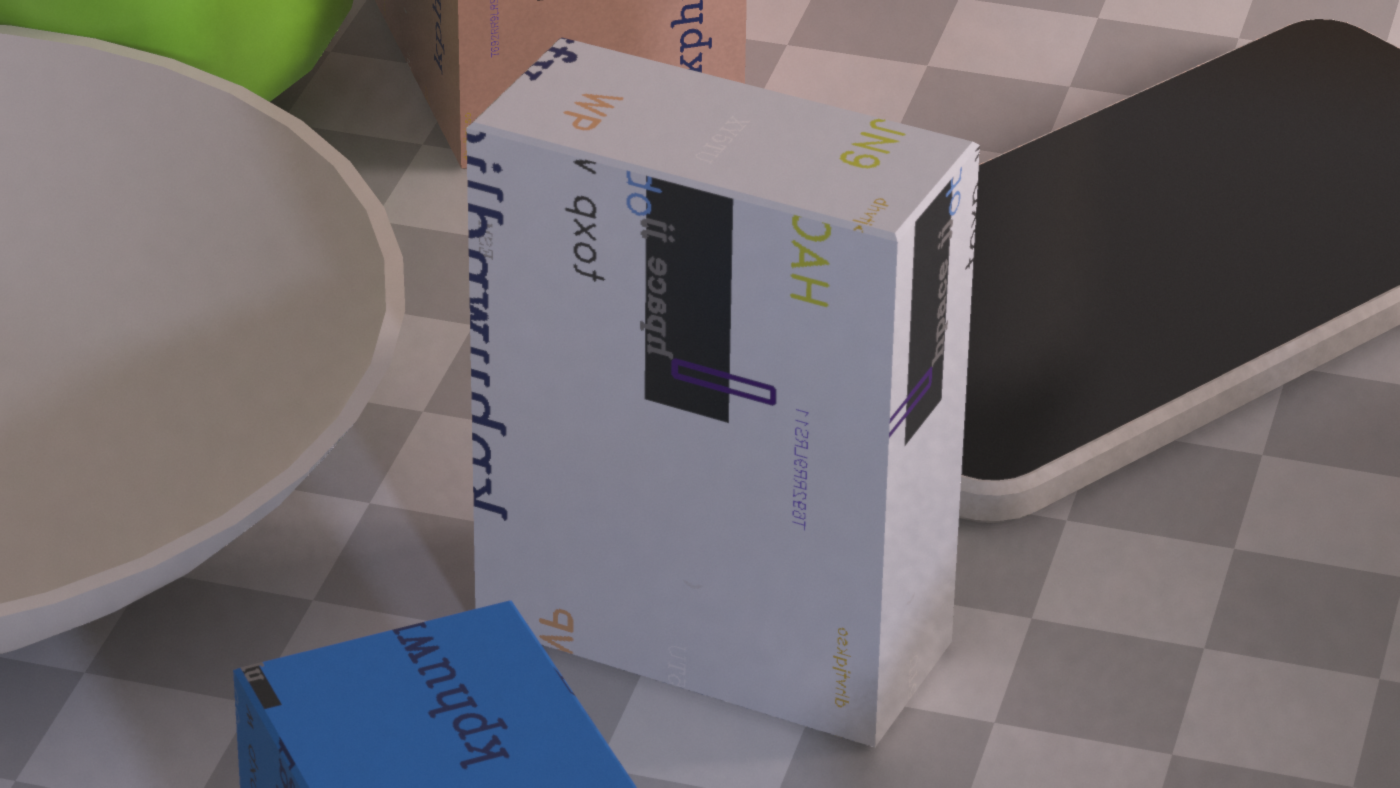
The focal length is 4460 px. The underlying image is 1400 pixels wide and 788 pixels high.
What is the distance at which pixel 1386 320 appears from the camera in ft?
2.478

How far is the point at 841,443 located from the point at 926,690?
0.186ft

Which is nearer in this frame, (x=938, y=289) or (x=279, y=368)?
(x=938, y=289)

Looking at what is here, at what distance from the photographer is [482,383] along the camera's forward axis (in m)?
0.661

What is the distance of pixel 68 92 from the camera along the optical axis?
2.504 feet

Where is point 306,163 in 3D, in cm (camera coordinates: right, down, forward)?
(-6.5, -3.8, 73.6)

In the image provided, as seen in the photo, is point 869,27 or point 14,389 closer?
point 14,389

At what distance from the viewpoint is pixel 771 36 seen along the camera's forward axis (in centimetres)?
84.1

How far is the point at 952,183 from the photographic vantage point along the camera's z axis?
0.628m

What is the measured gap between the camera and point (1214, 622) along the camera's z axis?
69.1cm

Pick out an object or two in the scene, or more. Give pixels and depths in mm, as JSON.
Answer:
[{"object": "phone", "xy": [1178, 259], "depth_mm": 762}]

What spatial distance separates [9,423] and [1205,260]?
0.669 feet

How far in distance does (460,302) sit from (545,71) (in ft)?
0.394

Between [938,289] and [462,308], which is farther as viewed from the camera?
[462,308]

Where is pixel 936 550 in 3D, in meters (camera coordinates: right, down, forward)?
(0.035, 0.023, 0.666)

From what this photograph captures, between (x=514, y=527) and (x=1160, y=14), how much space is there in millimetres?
231

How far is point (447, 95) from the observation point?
0.800 meters

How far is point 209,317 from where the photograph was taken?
2.415 feet
